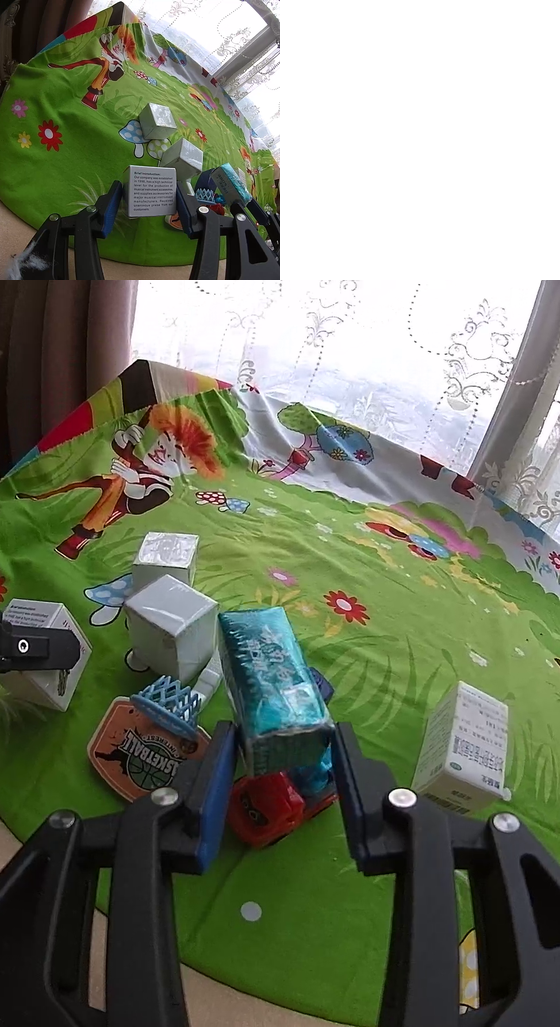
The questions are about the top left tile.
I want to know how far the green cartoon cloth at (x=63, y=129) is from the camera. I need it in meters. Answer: approx. 0.137 m
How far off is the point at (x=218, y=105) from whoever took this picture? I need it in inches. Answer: approx. 19.1 in
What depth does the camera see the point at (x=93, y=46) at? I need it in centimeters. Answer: approx. 18.6 cm
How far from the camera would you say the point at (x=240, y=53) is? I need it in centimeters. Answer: approx. 36.1 cm
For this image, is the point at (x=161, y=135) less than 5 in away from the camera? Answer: no
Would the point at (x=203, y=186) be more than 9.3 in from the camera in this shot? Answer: no
